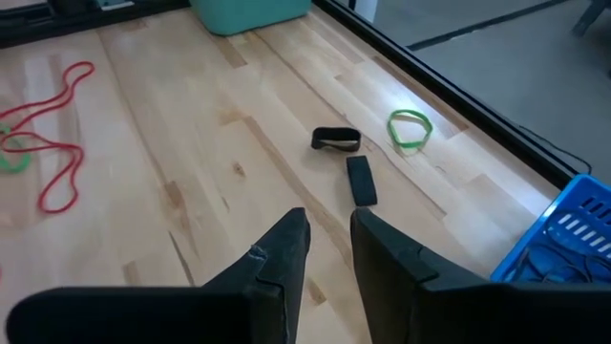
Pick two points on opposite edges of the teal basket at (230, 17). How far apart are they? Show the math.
Actual size ≈ 15.3 cm
Edge pixels: (199, 17), (295, 17)
Apparent size = 295 − 199 = 96 px
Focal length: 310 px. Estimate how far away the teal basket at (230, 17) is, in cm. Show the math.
Distance = focal length × actual size ÷ apparent size = 310 × 15.3 ÷ 96 = 49.4 cm
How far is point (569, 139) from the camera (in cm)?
158.5
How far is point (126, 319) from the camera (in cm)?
3.4
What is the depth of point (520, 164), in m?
0.342
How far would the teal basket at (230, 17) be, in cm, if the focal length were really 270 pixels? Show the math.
Distance = focal length × actual size ÷ apparent size = 270 × 15.3 ÷ 96 = 43.0 cm
